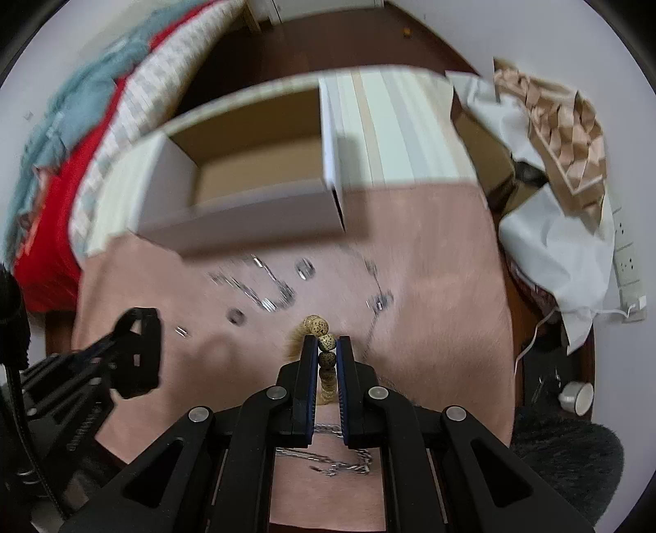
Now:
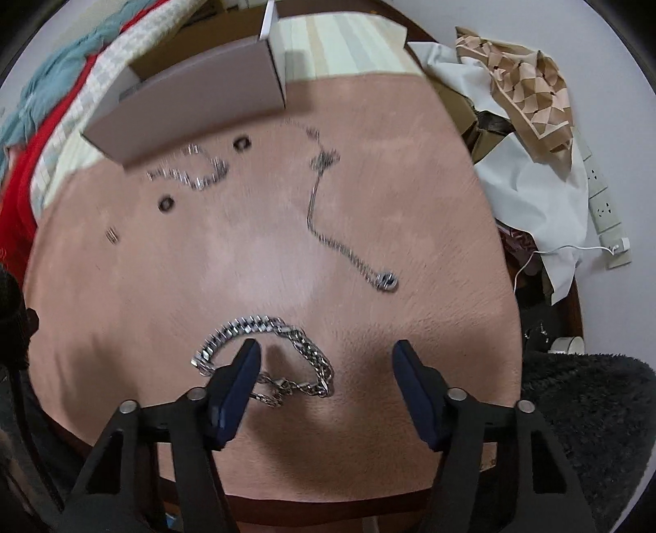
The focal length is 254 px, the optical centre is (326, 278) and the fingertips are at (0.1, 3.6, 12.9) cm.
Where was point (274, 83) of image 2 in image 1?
[336, 218]
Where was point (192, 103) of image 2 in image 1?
[254, 223]
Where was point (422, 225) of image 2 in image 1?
[451, 362]
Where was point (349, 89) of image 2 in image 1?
[404, 208]
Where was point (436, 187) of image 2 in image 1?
[470, 325]
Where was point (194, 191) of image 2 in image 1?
[262, 311]
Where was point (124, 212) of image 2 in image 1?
[190, 308]
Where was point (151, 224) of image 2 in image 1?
[223, 332]
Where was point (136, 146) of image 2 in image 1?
[194, 243]
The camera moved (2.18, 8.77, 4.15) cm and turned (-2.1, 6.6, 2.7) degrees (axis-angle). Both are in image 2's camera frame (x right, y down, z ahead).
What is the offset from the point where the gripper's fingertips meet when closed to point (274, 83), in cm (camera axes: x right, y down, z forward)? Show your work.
In image 1: (336, 218)
Lens distortion: too large to triangulate
Estimated depth ≈ 14.2 cm
Right of the camera ≈ -3.8 cm
Down from the camera ≈ -14.2 cm
Offset = (right, down, depth) − fingertips = (-3.8, -14.2, 14.2) − (0.1, 3.6, 12.9) = (-3.9, -17.8, 1.3) cm
If I closed now, would that point be between the fingertips? no
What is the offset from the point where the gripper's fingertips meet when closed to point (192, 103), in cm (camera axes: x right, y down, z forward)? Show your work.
In image 1: (254, 223)
Lens distortion: too large to triangulate
Estimated depth ≈ 14.0 cm
Right of the camera ≈ -10.3 cm
Down from the camera ≈ -13.5 cm
Offset = (right, down, depth) − fingertips = (-10.3, -13.5, 14.0) − (0.1, 3.6, 12.9) = (-10.4, -17.1, 1.1) cm
If I closed now, would that point be between the fingertips? no
